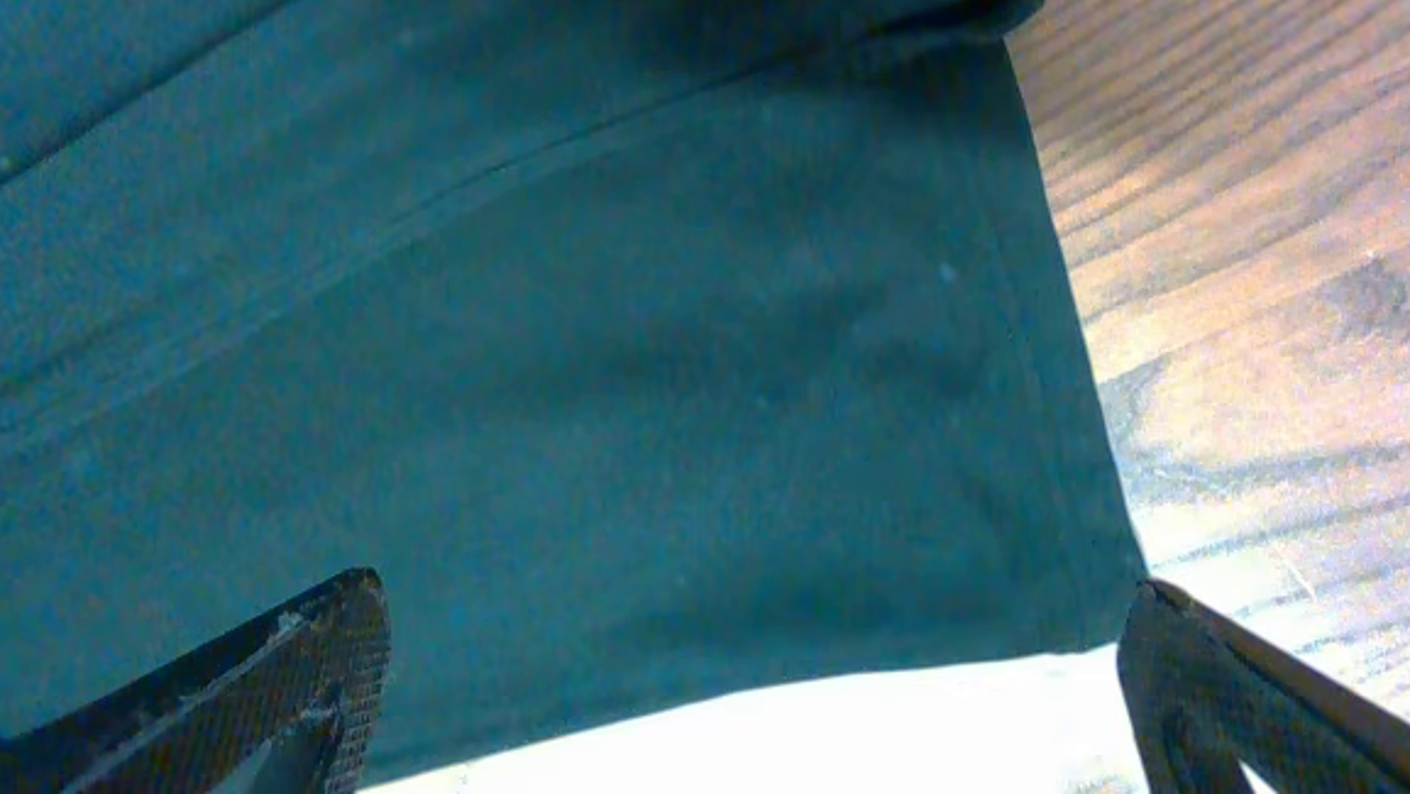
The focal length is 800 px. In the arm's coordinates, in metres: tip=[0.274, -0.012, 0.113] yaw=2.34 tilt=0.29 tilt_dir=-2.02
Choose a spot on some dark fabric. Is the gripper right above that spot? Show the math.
Dark fabric: pixel (526, 291)
Spot straight below the gripper: (805, 408)
Offset right in the picture: about -0.078 m
Offset up in the picture: about 0.031 m
Picture right, in the arm's axes = (cos(yaw), sin(yaw)) = (cos(2.34), sin(2.34)) = (-0.696, 0.718)
Picture up, in the arm's axes = (-sin(yaw), cos(yaw)) = (-0.718, -0.696)
Move = offset right * picture right + offset up * picture up = -0.078 * (-0.696, 0.718) + 0.031 * (-0.718, -0.696) = (0.032, -0.078) m
Goal = tip + move = (0.274, -0.012) + (0.032, -0.078) = (0.306, -0.090) m
Length of the move = sqrt(0.032^2 + (-0.078)^2) = 0.084 m
Lined up (within 0.02 m)? 0.084 >= 0.02, so no
